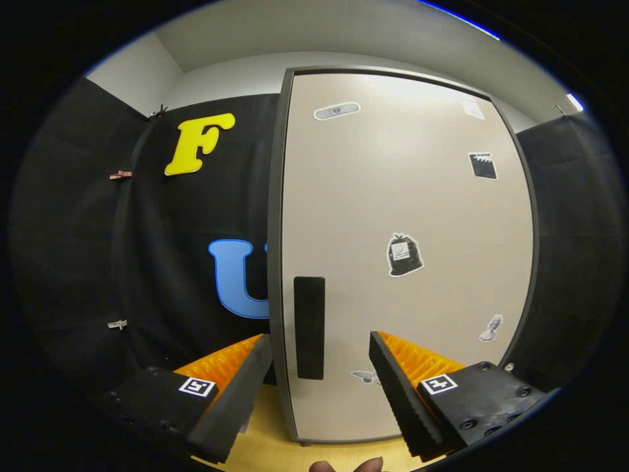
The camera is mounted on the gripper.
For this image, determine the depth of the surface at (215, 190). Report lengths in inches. 26.4 in
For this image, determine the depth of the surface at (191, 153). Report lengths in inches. 26.9 in
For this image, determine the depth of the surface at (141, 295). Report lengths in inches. 22.7 in
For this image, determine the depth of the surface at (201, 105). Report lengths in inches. 28.1 in
